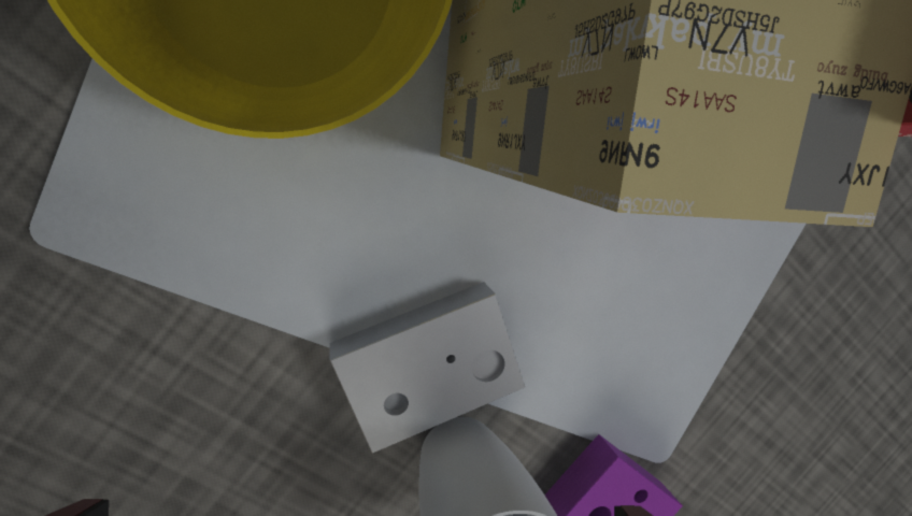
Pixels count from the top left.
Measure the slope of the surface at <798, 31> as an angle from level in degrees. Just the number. 0
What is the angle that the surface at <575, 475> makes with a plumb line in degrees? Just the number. 0
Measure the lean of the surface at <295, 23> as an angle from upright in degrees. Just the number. 90
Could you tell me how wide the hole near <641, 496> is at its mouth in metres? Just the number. 0.01
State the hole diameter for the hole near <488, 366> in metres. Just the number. 0.02
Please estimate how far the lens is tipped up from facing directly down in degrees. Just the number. 20
